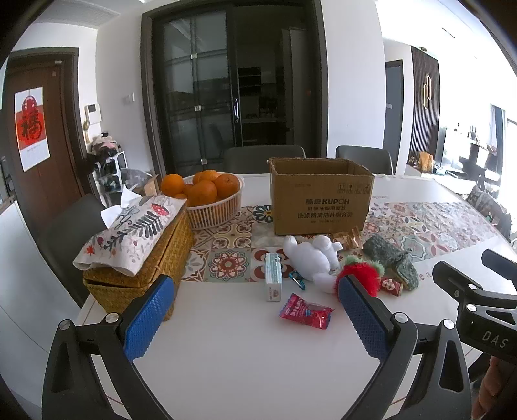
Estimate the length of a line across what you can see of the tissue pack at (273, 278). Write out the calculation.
Physical size ≈ 8.5 cm
Edges: (272, 253), (275, 302)
Size in the image = sqrt((275 - 272)^2 + (302 - 253)^2) = 49 px
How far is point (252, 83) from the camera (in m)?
1.506
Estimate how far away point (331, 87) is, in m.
1.278
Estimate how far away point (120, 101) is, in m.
1.272
